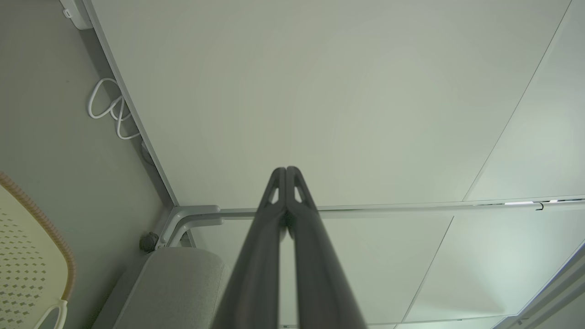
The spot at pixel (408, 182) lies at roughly 32.3 inches from the camera.
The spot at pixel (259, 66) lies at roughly 23.5 inches from the camera.
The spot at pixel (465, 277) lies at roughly 45.3 inches from the camera.
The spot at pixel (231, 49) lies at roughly 22.6 inches from the camera.
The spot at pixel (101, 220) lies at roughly 23.5 inches from the camera.
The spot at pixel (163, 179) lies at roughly 31.4 inches from the camera.
